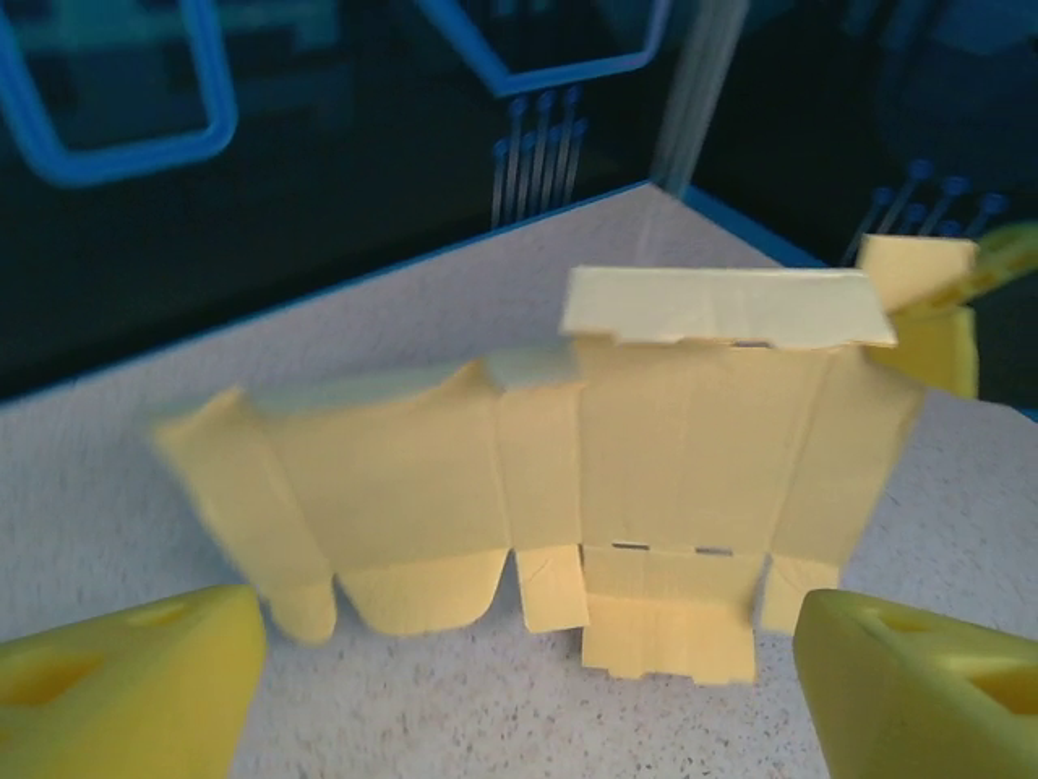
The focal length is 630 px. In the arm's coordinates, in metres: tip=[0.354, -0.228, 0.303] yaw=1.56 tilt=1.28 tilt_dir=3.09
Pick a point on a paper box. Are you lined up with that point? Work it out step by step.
Paper box: pixel (681, 456)
Where the gripper would land if lowered straight down: below the image
Error right in the image ~ 0.082 m
Error up in the image ~ 0.136 m
Image right, in the arm's axes = (cos(yaw), sin(yaw)) = (cos(1.56), sin(1.56)) = (0.011, 1.000)
Image up, in the arm's axes = (-sin(yaw), cos(yaw)) = (-1.000, 0.011)
Move = error right * image right + error up * image up = 0.082 * (0.011, 1.000) + 0.136 * (-1.000, 0.011) = (-0.135, 0.083) m
New position = tip + move = (0.354, -0.228) + (-0.135, 0.083) = (0.219, -0.145) m
Length of the move = sqrt((-0.135)**2 + 0.083**2) = 0.158 m
Lined up (within 0.02 m)? 0.158 >= 0.02, so no
